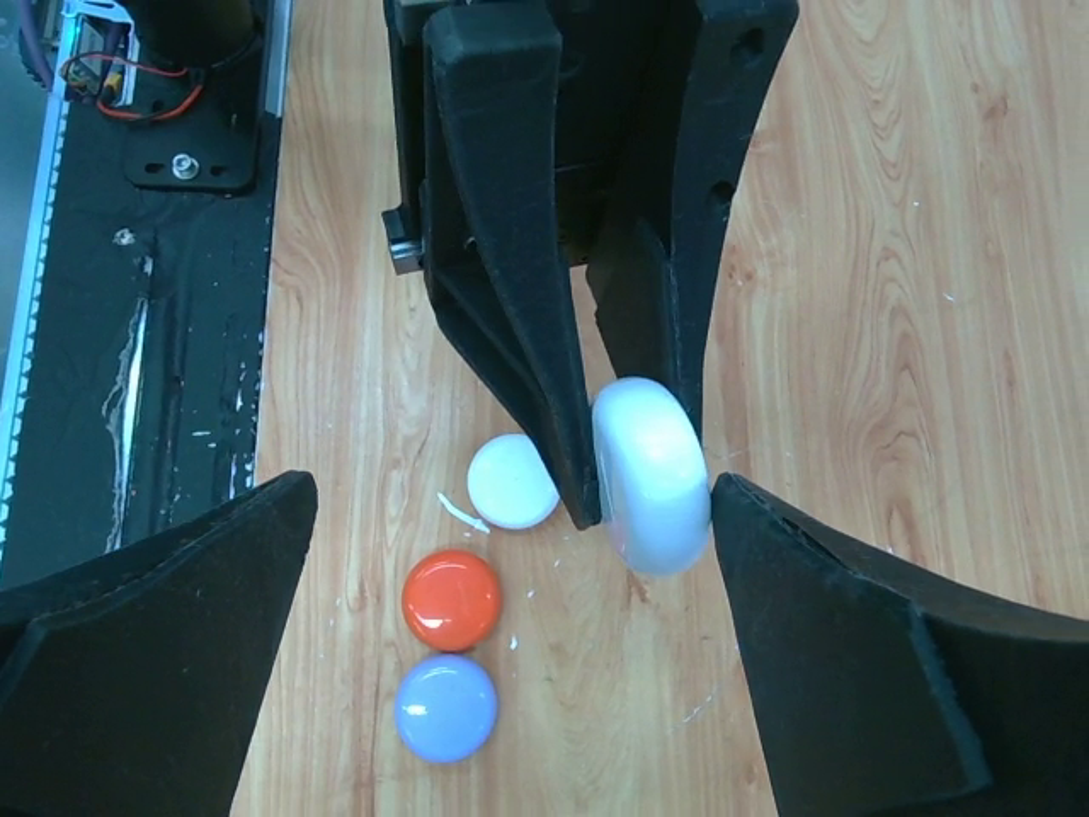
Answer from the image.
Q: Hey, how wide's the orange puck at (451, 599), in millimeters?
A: My estimate is 49 millimeters.
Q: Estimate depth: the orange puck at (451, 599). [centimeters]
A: It's about 32.5 centimeters away.
